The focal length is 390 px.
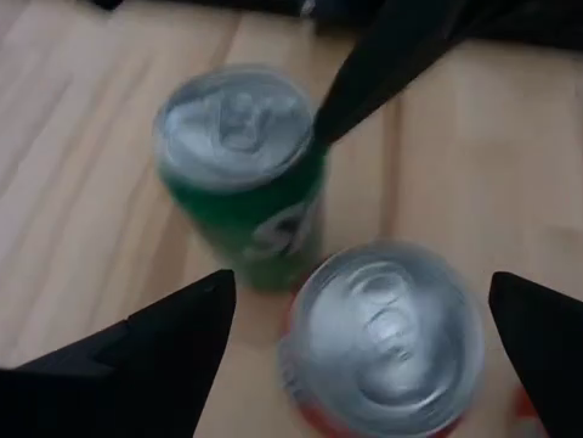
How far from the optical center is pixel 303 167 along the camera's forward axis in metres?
0.14

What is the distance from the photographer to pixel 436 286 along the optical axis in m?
0.11

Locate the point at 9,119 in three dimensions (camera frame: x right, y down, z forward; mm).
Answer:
(-208, -73, 314)

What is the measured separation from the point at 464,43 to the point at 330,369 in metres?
0.31

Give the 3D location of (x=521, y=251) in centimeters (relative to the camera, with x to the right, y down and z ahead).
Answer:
(14.7, 2.1, 23.6)

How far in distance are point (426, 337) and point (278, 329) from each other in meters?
0.13

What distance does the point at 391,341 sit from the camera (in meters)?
0.11

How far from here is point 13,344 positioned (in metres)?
0.24

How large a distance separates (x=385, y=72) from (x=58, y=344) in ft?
0.78

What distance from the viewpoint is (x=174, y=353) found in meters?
0.07

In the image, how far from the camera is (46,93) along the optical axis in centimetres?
32.3

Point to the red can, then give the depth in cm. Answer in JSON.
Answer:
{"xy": [380, 335], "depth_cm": 10.9}

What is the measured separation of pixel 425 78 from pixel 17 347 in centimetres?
32.6

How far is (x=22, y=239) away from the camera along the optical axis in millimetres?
268

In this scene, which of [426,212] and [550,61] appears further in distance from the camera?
[550,61]

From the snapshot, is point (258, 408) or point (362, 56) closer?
point (362, 56)

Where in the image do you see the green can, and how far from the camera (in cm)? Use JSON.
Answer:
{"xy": [242, 177], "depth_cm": 13.4}

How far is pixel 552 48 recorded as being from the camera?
0.31 m
